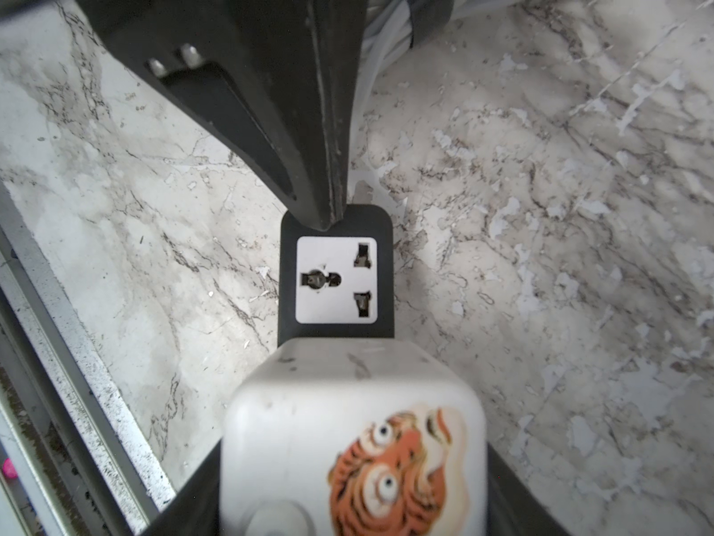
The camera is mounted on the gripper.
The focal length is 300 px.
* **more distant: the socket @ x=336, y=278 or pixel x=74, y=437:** pixel x=74, y=437
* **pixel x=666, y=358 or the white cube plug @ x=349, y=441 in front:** white cube plug @ x=349, y=441
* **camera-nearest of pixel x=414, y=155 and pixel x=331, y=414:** pixel x=331, y=414
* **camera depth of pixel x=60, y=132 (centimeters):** 17.9
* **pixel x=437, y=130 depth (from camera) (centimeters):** 16.6
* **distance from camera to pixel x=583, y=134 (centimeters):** 16.2
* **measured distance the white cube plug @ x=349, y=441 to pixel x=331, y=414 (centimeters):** 0.6
